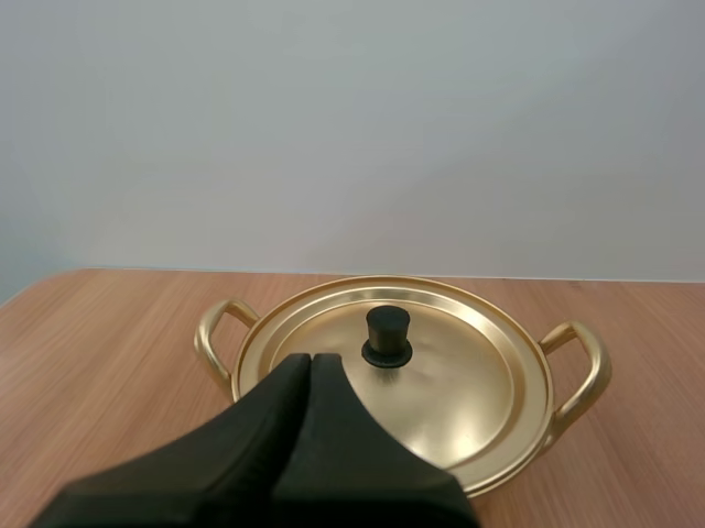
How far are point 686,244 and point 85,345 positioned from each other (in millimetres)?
550

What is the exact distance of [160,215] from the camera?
0.415 meters

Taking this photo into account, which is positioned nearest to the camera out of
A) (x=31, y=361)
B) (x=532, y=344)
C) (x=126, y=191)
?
(x=532, y=344)

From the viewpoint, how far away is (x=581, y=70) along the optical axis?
1.112ft

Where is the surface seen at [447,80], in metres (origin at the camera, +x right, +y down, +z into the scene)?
(0.071, -0.148, 0.345)

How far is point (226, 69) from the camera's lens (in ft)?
1.128

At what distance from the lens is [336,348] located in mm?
239

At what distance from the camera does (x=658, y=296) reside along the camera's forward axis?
403 millimetres

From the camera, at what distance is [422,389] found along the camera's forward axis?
210 mm

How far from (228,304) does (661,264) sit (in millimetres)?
418

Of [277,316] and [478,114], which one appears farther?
[478,114]

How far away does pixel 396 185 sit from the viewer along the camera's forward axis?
0.393 m

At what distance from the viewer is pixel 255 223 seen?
1.368 ft

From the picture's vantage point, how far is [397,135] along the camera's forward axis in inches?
14.52

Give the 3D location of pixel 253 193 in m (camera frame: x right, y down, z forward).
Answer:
(-0.099, -0.065, 0.400)

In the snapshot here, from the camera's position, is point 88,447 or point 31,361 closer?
point 88,447

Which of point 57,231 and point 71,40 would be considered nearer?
point 71,40

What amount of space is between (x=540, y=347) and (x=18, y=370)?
1.212 ft

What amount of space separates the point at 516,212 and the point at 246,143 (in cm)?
25.5

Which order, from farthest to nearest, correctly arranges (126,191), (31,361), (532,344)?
1. (126,191)
2. (31,361)
3. (532,344)

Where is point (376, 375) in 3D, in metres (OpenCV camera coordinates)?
(0.008, 0.057, 0.217)

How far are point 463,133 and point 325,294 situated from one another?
0.192m

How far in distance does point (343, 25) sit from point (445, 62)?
0.085m
